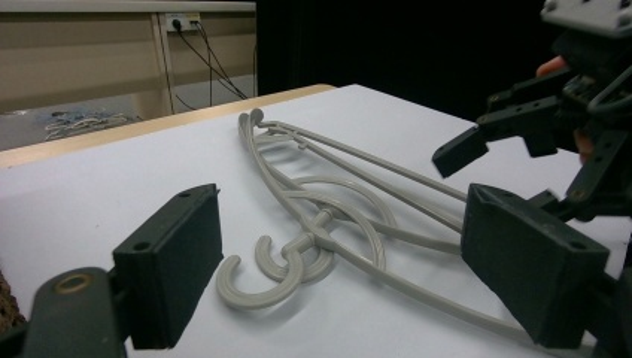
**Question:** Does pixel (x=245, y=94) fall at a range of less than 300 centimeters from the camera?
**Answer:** Yes.

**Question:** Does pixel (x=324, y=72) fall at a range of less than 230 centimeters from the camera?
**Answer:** Yes.

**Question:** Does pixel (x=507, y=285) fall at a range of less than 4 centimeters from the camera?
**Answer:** No.

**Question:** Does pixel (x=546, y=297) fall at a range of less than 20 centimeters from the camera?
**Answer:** Yes.

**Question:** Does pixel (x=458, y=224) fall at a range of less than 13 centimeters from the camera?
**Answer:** No.

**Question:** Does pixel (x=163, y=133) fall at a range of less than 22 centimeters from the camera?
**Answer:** No.

